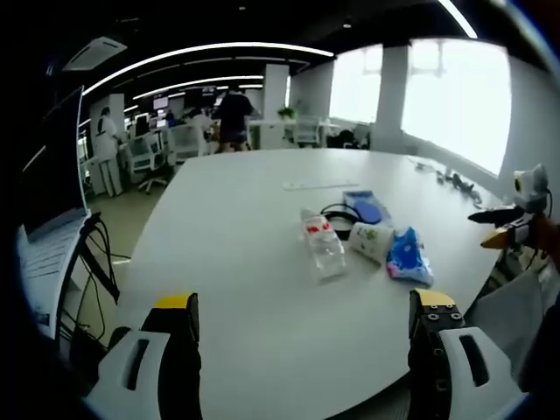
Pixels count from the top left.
* **closest between the thin white strip near (319, 185) and the white paper cup near (370, 241):** the white paper cup
* **the blue tissue pack near (407, 257) vs the white table near (236, 227) farther:** the white table
* **depth diff the spot at (392, 184) - the spot at (353, 338):** 0.53 m
